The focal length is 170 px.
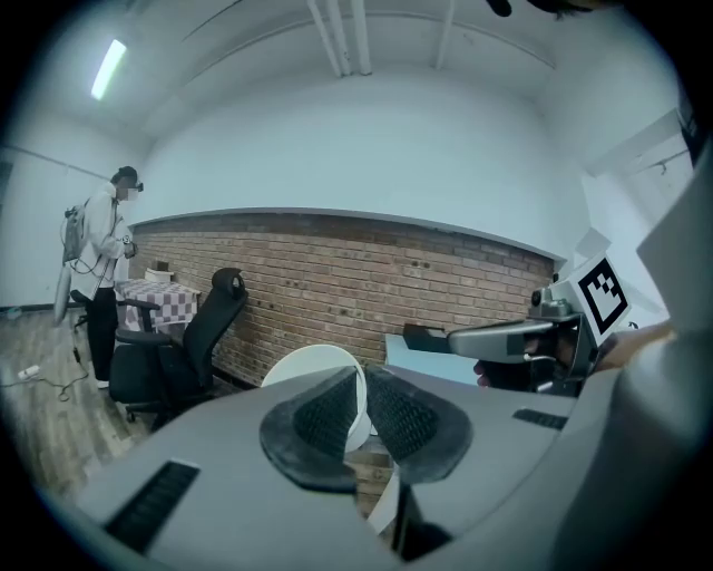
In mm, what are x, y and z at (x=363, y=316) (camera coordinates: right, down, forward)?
(32, 200, 1008)

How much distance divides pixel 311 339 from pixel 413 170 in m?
1.21

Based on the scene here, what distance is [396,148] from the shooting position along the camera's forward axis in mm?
841

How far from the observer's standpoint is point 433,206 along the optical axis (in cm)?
82.6

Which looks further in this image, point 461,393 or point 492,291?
point 492,291

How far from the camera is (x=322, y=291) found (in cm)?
103.6

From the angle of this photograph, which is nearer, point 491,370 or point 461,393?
point 461,393

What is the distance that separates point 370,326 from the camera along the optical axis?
1004 millimetres

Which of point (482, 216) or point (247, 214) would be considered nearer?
point (482, 216)

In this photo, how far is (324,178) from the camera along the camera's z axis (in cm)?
89.3

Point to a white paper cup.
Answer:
[313, 366]

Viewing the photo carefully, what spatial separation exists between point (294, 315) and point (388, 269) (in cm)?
66.9

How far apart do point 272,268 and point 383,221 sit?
798 millimetres

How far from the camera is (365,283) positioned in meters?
1.01

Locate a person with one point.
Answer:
[105,257]

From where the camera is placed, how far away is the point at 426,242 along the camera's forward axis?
3.159ft

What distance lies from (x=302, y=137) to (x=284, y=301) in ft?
3.72

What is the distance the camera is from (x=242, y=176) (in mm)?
965

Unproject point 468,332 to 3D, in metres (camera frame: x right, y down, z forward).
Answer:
(0.110, 0.050, 0.147)
